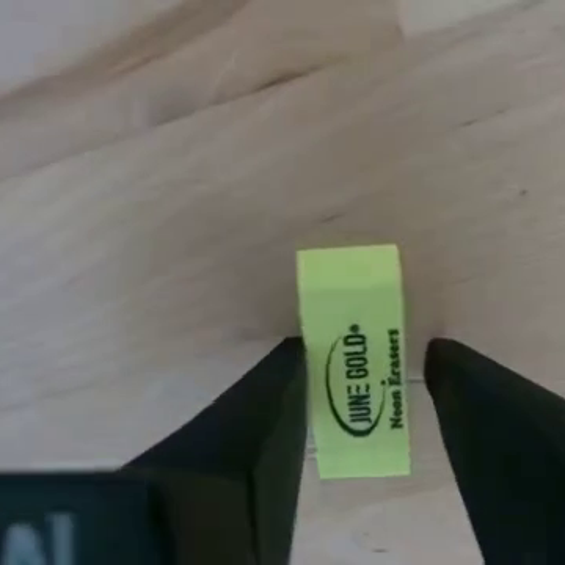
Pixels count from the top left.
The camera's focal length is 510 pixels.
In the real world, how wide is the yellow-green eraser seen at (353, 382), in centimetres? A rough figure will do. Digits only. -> 2
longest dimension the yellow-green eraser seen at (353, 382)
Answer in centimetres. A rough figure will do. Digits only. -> 4
